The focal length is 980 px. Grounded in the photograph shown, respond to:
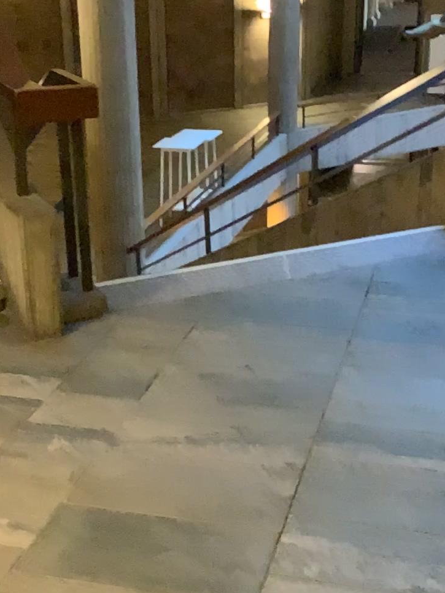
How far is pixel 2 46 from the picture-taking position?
3.65 metres

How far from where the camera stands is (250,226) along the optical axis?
4986mm

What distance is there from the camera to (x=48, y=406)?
124 inches

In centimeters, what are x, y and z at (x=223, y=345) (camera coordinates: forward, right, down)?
(357, 0, 18)

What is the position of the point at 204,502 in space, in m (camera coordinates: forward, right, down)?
(2.63, -0.05, 0.55)

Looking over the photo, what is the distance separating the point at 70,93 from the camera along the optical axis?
3.51 meters

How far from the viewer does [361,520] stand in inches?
99.3

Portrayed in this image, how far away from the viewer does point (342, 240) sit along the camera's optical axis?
4.72 meters

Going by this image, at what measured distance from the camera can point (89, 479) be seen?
108 inches

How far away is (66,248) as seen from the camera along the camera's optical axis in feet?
12.6

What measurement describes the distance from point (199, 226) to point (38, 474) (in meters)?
2.31

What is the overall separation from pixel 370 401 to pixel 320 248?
5.16 feet

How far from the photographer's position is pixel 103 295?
13.2 ft

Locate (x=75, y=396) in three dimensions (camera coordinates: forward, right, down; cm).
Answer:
(322, -48, 33)
